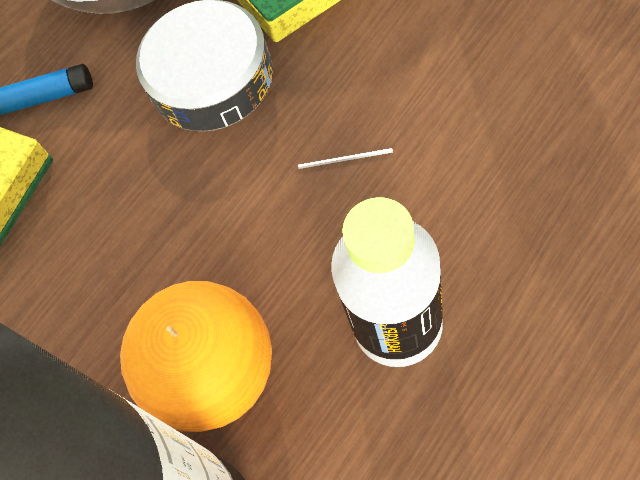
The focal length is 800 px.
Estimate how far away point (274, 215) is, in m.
0.49
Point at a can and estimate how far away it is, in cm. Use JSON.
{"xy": [205, 65], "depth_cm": 50.5}
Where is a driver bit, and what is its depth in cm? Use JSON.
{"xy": [345, 158], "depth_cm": 49.9}
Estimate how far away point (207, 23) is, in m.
0.52
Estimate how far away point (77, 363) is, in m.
0.47
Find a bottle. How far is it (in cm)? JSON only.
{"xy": [389, 283], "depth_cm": 35.1}
